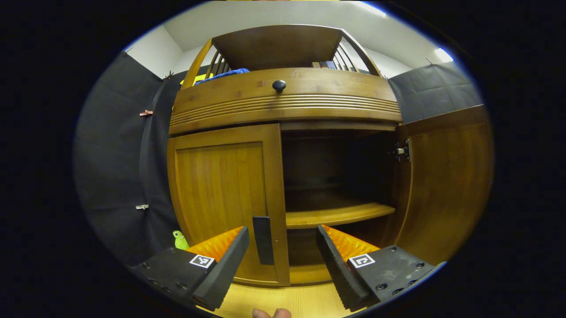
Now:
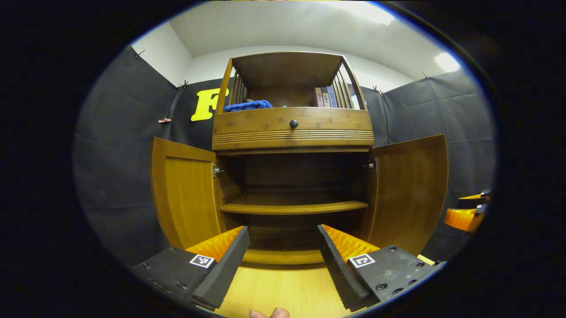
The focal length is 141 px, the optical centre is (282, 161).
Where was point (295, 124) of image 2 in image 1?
[282, 86]
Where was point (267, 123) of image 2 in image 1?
[240, 90]
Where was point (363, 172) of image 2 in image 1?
[387, 163]
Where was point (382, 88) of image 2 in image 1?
[386, 74]
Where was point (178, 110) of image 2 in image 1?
[161, 102]
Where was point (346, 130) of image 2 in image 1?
[361, 97]
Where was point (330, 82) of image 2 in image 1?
[331, 58]
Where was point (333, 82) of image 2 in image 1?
[334, 58]
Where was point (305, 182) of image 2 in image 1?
[304, 179]
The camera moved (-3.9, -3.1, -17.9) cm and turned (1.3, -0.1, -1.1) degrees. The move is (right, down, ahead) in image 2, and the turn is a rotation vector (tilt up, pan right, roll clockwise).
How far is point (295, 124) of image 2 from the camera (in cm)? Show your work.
Same point in image 1: (282, 86)
Lens distortion: too large to triangulate
Depth by eye ~ 42.2 cm
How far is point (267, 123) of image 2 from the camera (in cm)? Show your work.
Same point in image 1: (240, 90)
Lens distortion: too large to triangulate
Depth by eye ~ 44.7 cm
